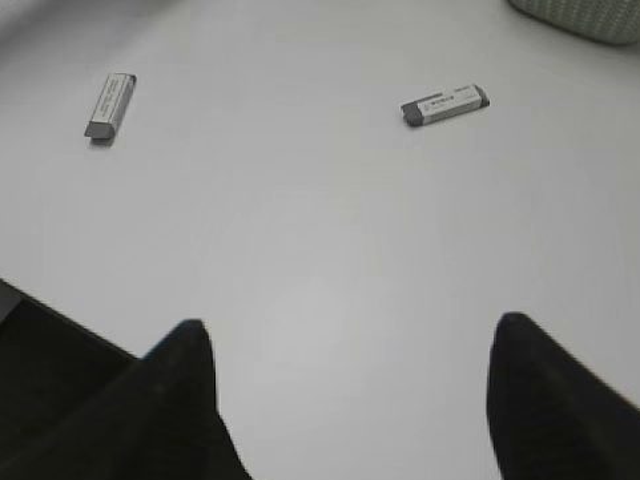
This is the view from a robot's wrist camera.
Compute the depth of the point at column 5, row 282 in camera coordinates.
A. 0.19 metres
B. 0.40 metres
-> B. 0.40 metres
Not the pixel distance, the real one: how far is the point at column 339, row 440 from the point at column 5, row 282?
A. 0.05 metres
B. 0.22 metres
C. 0.10 metres
D. 0.47 metres
-> B. 0.22 metres
Is it the point at column 218, row 53 or the point at column 213, row 265 that's closer to the camera?
A. the point at column 218, row 53
B. the point at column 213, row 265
-> B. the point at column 213, row 265
Next, the distance between the point at column 559, row 471 and the point at column 213, row 265.
A. 0.32 metres
B. 0.21 metres
C. 0.49 metres
D. 0.14 metres
-> A. 0.32 metres
How far is the point at column 559, row 471 from me, looking through this camera?
A. 0.05 metres
B. 0.09 metres
-> B. 0.09 metres
